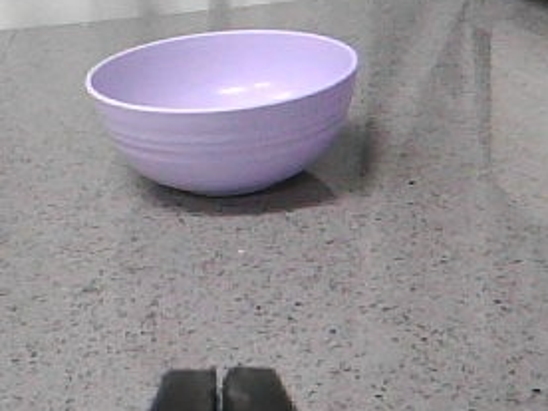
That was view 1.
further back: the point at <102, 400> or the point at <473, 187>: point at <473, 187>
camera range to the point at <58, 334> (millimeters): 373
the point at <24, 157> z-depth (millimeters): 548
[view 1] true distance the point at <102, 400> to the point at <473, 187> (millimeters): 220
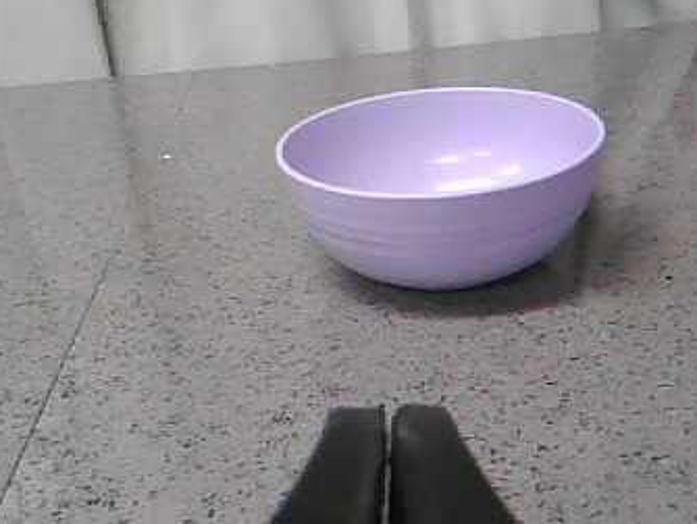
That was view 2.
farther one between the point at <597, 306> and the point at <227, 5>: point at <227, 5>
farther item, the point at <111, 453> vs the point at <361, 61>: point at <361, 61>
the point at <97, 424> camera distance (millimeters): 358
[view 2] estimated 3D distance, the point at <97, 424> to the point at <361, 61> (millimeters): 481
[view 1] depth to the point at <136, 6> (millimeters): 857
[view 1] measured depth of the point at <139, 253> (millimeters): 430
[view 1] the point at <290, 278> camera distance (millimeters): 401
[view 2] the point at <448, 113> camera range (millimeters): 474
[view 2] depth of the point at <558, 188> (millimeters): 372
